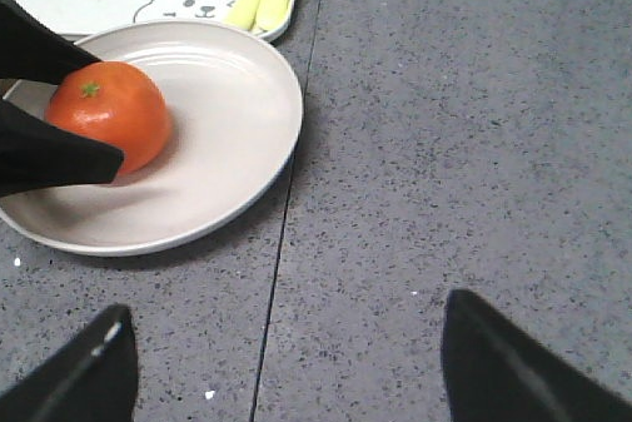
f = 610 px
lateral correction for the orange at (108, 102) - Left by 10.3 centimetres.
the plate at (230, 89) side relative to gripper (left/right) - Left.
